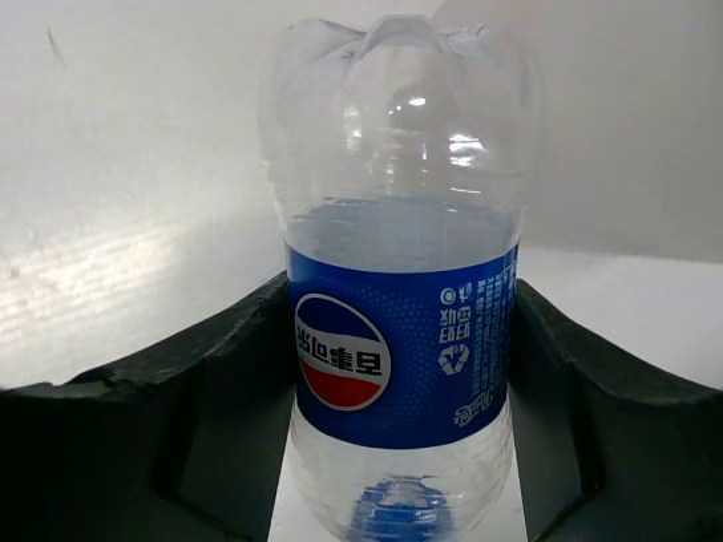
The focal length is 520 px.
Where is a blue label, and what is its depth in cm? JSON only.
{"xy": [403, 352], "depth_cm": 10.7}
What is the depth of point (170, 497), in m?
0.069
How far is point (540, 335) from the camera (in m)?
0.100
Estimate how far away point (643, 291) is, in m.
0.387
